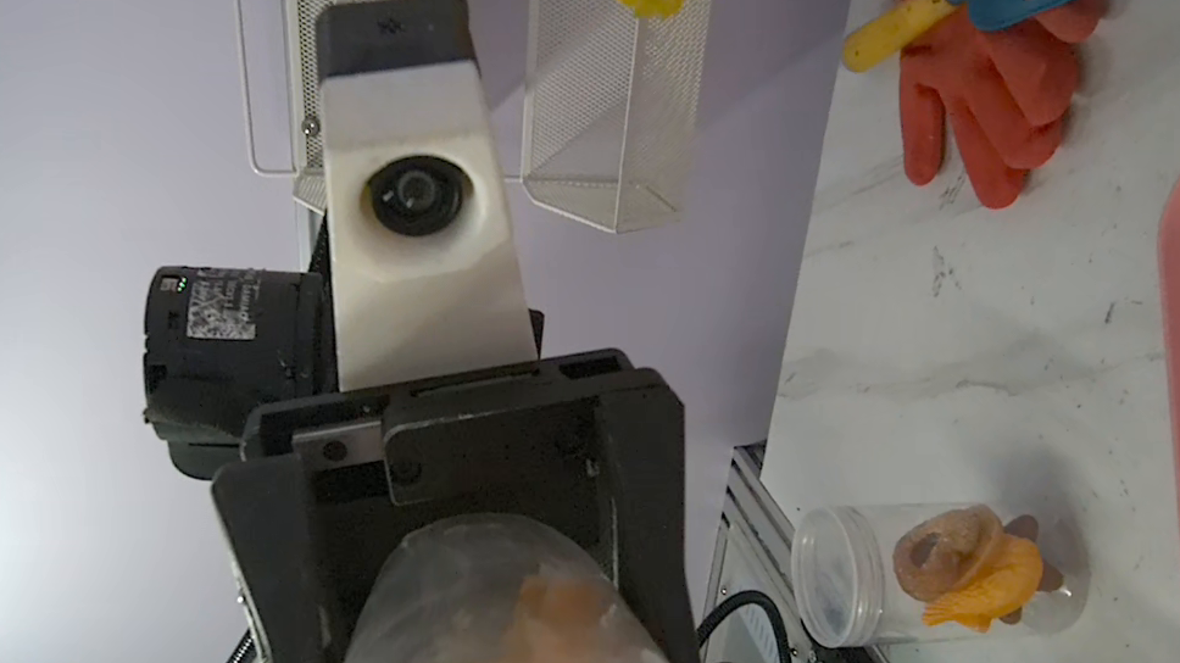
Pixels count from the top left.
Query: Suppose the wrist-camera picture is spun 180 degrees. Of the jar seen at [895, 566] or the orange glove, which ends up closer to the image's top?
Result: The jar.
Query: Which side of the image centre has room free of the orange glove, left or right?
Result: Left.
